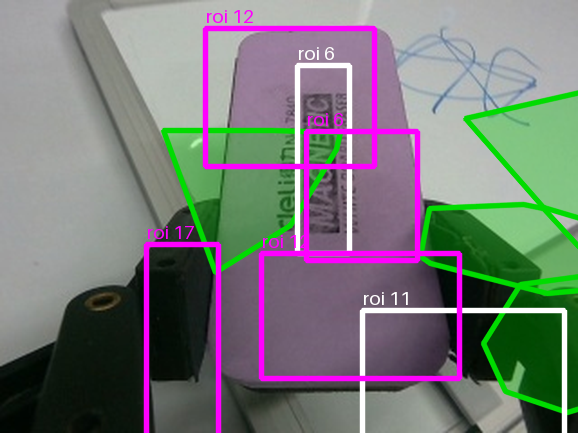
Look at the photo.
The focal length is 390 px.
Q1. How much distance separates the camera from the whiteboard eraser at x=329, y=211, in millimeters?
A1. 89 mm

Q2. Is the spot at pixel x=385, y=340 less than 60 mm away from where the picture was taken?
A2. No

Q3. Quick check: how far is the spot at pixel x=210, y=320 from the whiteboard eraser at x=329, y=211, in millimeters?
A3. 35 mm

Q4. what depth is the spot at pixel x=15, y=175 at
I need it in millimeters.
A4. 167 mm

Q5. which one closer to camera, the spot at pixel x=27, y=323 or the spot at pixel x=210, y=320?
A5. The spot at pixel x=210, y=320

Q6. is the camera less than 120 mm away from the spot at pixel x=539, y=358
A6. Yes

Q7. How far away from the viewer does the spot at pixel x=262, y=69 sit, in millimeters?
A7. 111 mm

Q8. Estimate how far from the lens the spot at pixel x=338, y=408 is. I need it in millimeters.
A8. 131 mm

